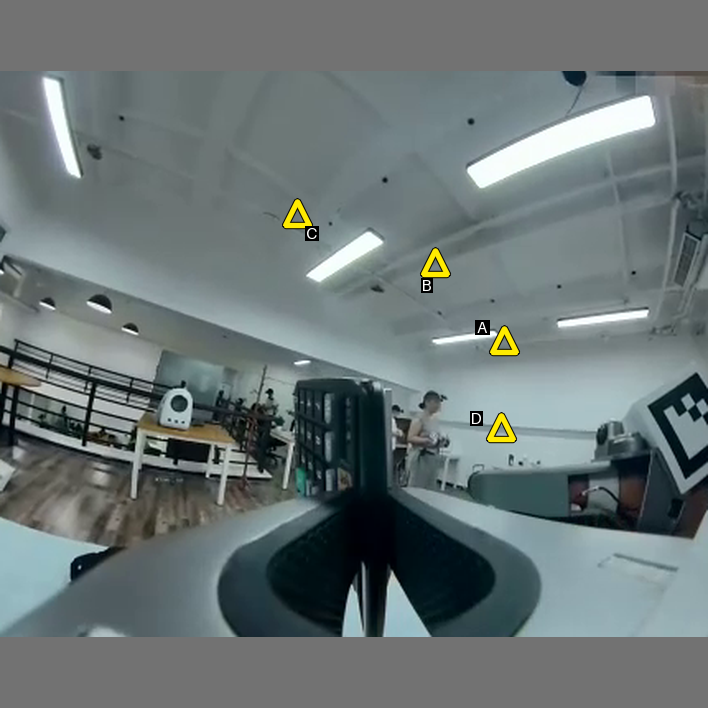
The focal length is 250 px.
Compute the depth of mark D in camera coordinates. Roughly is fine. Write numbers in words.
Four hundred eleven centimetres.
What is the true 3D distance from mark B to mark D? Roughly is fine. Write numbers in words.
Three hundred twenty-eight centimetres.
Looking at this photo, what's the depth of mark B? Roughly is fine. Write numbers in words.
Three hundred sixteen centimetres.
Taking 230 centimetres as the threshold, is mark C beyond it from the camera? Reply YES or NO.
YES.
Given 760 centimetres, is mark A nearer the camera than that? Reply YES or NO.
YES.
